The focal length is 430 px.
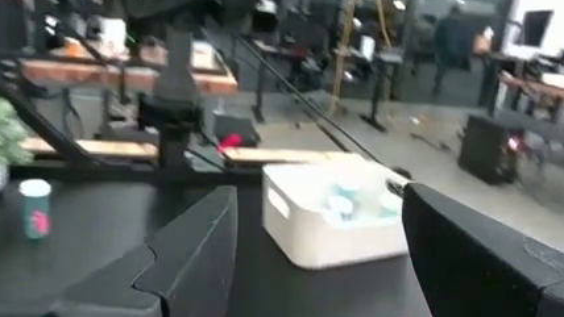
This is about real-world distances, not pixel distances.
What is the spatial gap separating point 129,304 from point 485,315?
0.056 metres

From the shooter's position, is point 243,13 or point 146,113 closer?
point 243,13

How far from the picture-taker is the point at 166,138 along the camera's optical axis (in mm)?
700

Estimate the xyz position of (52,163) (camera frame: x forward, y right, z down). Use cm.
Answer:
(68.2, -36.4, 0.8)

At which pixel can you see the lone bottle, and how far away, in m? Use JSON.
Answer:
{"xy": [36, 207], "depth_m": 0.501}

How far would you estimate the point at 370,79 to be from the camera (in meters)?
4.871

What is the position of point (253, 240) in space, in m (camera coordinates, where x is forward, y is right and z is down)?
(0.563, -0.036, 0.105)

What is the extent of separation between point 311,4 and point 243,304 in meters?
4.523

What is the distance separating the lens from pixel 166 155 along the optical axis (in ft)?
2.322

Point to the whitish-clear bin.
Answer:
(330, 213)

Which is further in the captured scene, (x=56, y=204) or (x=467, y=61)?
(x=467, y=61)

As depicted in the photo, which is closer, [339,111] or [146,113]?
[146,113]

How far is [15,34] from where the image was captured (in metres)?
1.997

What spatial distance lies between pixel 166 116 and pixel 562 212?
334.2 centimetres

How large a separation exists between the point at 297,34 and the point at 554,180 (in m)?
2.854

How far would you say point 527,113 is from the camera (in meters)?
3.726

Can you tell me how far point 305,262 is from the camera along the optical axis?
0.512m

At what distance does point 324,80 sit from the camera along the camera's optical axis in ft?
15.700

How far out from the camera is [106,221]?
56.5cm
